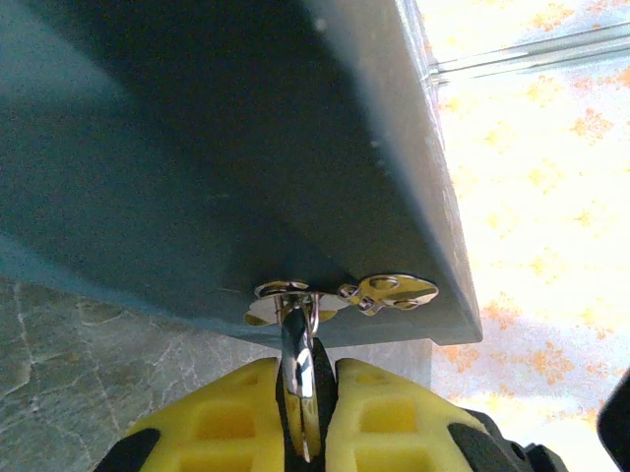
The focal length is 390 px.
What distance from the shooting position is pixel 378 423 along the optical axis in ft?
0.207

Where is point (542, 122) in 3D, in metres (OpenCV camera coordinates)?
(0.374, -0.184, 0.617)

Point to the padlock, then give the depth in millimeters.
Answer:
[298, 359], 61 millimeters

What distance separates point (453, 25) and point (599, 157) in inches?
11.74

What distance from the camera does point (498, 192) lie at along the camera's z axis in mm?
632

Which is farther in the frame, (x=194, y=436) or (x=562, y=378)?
(x=562, y=378)

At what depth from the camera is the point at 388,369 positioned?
0.376m

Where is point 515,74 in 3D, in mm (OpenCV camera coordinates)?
(345, -274, 646)

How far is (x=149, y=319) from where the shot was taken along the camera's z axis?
12.9cm

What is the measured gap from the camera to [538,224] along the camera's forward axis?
59.6 centimetres

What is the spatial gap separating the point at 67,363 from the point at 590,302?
0.648 m

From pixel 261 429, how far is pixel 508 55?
0.741 meters

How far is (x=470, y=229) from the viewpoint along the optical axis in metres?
0.642

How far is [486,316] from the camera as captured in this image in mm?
608

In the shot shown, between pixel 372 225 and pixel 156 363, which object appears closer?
pixel 372 225

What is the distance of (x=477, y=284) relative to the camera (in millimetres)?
624

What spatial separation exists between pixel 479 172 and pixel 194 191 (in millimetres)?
683

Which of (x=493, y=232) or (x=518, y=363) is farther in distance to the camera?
(x=493, y=232)
